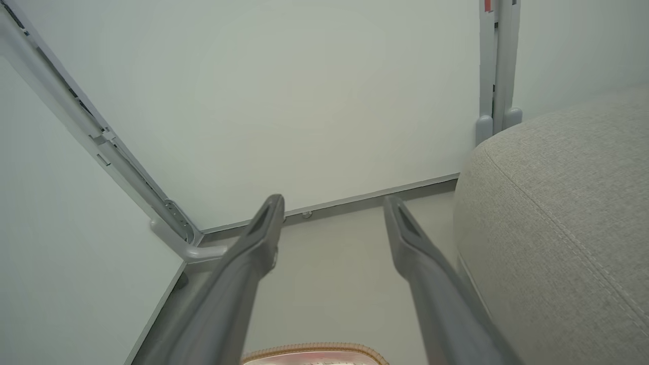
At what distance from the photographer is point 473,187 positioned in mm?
367

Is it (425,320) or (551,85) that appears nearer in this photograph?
(425,320)

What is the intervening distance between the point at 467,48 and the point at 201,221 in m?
0.927

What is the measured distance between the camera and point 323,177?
0.741 meters

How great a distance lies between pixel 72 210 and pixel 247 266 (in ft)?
2.262

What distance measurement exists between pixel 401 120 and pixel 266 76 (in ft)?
1.141

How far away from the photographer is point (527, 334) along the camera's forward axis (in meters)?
0.265

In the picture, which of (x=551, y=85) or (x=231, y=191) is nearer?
(x=551, y=85)

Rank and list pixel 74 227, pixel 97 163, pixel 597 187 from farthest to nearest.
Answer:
pixel 97 163
pixel 74 227
pixel 597 187

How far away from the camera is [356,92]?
59.8 cm

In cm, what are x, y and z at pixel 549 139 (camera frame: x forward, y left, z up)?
(30.4, -28.5, 5.3)

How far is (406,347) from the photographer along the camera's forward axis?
477 mm

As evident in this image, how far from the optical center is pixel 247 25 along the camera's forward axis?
524 mm

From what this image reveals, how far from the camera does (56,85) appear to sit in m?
0.548

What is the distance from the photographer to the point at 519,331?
28.1 cm

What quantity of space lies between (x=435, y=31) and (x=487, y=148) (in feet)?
1.006

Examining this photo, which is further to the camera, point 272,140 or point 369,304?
point 272,140

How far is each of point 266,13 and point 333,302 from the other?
669 mm

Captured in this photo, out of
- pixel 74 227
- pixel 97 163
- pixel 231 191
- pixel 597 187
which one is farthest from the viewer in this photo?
pixel 231 191

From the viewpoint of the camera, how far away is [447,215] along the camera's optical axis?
695mm

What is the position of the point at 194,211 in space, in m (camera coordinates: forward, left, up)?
(0.843, 0.440, -0.102)

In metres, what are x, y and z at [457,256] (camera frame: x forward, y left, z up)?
(0.584, -0.317, -0.179)

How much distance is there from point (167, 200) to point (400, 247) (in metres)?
0.907
